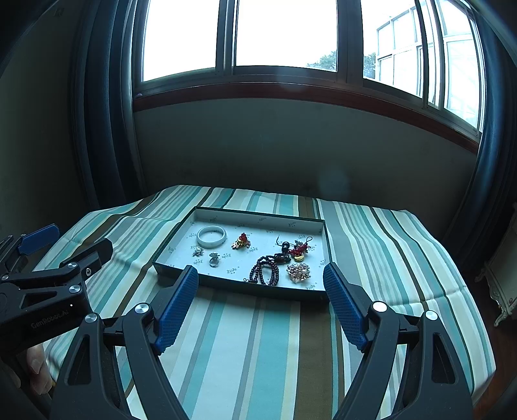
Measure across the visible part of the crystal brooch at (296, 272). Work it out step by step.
Real span ≈ 4.0 cm
Endpoints: (288, 274), (309, 270)
Span in pixels = √((309 - 288)² + (274 - 270)²) = 21 px
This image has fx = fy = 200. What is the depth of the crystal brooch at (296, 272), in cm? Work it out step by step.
Depth = focal length · real span / span in pixels = 200 · 4.0 / 21 = 38.1 cm
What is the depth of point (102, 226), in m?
0.452
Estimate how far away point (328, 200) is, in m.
0.904
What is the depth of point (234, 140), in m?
0.815
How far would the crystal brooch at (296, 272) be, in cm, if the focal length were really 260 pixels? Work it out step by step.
Depth = focal length · real span / span in pixels = 260 · 4.0 / 21 = 49.5 cm
